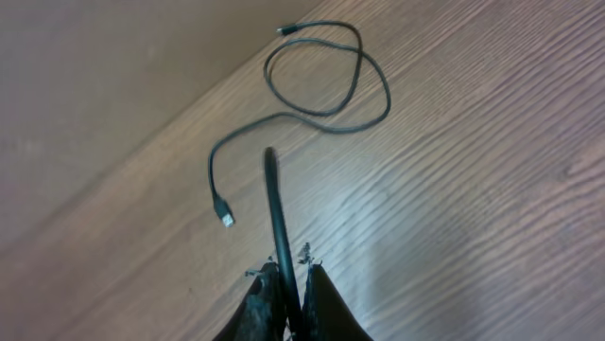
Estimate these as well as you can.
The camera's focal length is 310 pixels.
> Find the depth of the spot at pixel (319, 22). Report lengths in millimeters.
around 447 mm
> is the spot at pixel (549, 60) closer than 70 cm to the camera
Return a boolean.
true
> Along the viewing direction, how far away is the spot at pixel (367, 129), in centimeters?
around 38.8 cm
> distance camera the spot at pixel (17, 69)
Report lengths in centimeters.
around 30.8 cm
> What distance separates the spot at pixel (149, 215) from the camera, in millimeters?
around 437 mm
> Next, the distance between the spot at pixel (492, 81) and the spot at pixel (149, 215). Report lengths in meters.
around 0.483 m
